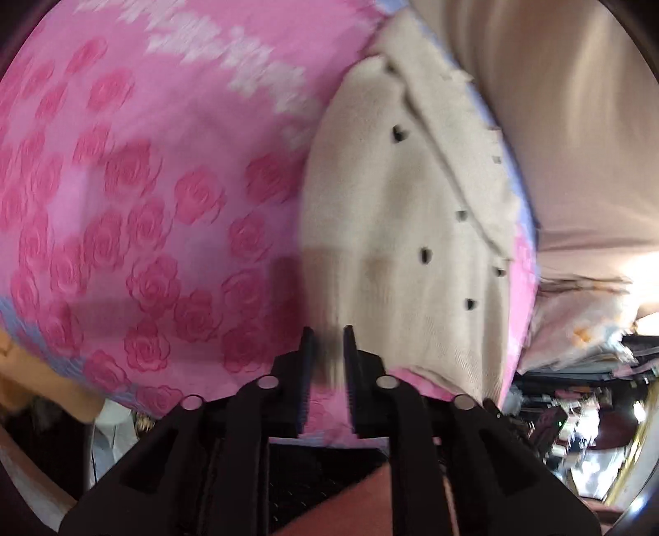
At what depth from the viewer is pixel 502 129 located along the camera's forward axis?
42.8 centimetres

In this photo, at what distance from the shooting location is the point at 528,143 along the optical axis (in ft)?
1.280

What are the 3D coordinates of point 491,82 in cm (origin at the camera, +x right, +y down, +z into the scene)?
(34.1, -39.5, 34.2)

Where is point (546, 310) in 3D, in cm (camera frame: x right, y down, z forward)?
(89.2, 16.5, 75.6)

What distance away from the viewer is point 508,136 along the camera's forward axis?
428 mm

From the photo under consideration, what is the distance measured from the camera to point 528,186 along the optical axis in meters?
0.505

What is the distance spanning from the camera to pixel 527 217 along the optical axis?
563 millimetres

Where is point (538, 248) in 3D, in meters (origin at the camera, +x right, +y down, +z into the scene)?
(0.728, -0.077, 0.663)

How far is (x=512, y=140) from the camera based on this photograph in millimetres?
427

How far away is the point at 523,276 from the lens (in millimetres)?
560

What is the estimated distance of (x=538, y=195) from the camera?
49.5cm

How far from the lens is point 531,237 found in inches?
23.88
